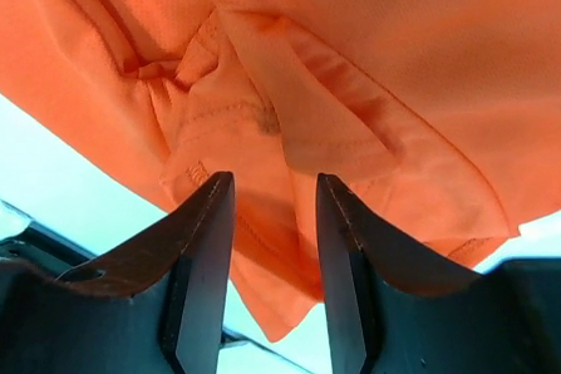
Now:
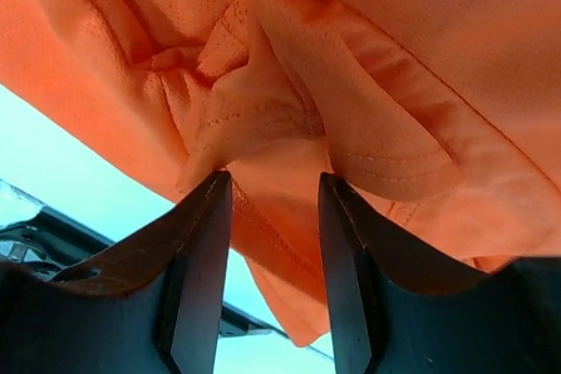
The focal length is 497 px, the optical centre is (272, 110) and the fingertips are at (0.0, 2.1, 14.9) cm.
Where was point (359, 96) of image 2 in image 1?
[307, 95]
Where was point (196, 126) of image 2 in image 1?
[176, 125]
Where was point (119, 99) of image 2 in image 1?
[113, 105]
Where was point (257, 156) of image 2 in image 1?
[228, 151]
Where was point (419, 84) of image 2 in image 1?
[355, 83]
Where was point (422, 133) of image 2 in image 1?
[359, 125]
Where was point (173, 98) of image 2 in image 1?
[157, 101]
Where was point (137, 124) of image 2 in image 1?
[126, 127]
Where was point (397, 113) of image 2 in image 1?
[338, 109]
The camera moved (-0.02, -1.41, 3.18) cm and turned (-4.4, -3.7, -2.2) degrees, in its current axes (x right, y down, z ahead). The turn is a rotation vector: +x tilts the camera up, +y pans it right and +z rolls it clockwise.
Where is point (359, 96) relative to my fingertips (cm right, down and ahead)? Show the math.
Match in image 1: (307, 95)
Lens distortion: small
With the camera's turn undone = (307, 95) rotated by (4.4, 3.7, 2.2) degrees = (341, 58)
Disparity in y = 58 - 96 = -38 px
Pixels from centre = 58 - 110 = -52 px
Depth = (focal length · move down - pixels from centre · move ahead) / disparity = (497 · (-1.41) - (-52) · 3.18) / (-38) = (-700.77 - (-165.36)) / (-38) = -535.41 / (-38) = 14.1 cm
Right of the camera = (x - centre x) · depth / focal length = (359 - 272) · 14.1 / 497 = 2.5 cm
Down from the camera = (y - centre y) · depth / focal length = (96 - 110) · 14.1 / 497 = -0.4 cm
Offset = (right, down, depth) - fingertips = (2.5, -0.4, 14.1) - (0.0, 2.1, 14.9) = (2.5, -2.5, -0.8) cm
Between the fingers? no
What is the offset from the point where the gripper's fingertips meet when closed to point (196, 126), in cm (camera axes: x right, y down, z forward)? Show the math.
Match in image 1: (176, 125)
Lens distortion: small
With the camera's turn undone = (176, 125) rotated by (4.4, 3.7, 2.2) degrees = (209, 84)
Disparity in y = 84 - 126 = -42 px
Pixels from centre = 84 - 110 = -26 px
Depth = (focal length · move down - pixels from centre · move ahead) / disparity = (497 · (-1.41) - (-26) · 3.18) / (-42) = (-700.77 - (-82.68)) / (-42) = -618.09 / (-42) = 14.7 cm
Right of the camera = (x - centre x) · depth / focal length = (196 - 272) · 14.7 / 497 = -2.2 cm
Down from the camera = (y - centre y) · depth / focal length = (126 - 110) · 14.7 / 497 = 0.5 cm
Offset = (right, down, depth) - fingertips = (-2.2, 0.5, 14.7) - (0.0, 2.1, 14.9) = (-2.2, -1.6, -0.2) cm
Between the fingers? maybe
